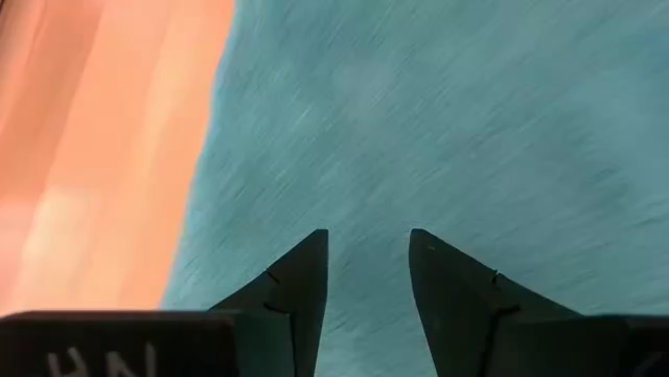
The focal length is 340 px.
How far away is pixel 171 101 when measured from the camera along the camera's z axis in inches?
6.25

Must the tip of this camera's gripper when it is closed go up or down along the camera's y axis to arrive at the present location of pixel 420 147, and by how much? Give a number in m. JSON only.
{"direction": "up", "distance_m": 0.035}

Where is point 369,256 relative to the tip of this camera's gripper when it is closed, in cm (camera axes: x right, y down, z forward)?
(0.2, 0.4, 1.3)

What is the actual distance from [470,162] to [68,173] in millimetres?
192

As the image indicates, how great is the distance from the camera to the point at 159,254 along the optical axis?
0.492 feet

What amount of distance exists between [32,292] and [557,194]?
238mm

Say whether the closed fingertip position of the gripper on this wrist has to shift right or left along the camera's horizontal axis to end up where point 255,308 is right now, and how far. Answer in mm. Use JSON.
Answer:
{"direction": "left", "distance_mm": 25}

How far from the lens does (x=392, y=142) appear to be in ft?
0.412

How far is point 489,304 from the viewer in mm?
61

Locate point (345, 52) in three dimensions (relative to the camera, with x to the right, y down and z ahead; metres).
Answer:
(0.003, -0.056, 0.136)

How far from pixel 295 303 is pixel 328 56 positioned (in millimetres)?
107

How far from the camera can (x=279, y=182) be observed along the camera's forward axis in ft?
0.449

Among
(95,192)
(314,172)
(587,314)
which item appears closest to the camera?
(587,314)

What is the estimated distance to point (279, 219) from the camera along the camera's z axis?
0.135 m

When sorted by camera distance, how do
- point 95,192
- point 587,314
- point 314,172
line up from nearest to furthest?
point 587,314 < point 314,172 < point 95,192

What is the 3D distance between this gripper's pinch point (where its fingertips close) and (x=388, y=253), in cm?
1.4

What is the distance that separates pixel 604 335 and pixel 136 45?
20.7 cm

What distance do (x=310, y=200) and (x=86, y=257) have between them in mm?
119

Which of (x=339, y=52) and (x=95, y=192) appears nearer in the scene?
(x=339, y=52)

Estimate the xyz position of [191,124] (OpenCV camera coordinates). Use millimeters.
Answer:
(-66, -31, 154)

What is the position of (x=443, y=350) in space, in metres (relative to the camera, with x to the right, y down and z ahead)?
(0.026, 0.038, 0.081)

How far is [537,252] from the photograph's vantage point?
107 millimetres

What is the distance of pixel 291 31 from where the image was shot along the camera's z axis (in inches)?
5.67

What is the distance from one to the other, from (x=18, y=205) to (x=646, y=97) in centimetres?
28.0

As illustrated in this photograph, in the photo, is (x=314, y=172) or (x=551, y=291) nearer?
(x=551, y=291)

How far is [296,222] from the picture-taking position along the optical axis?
0.133 m
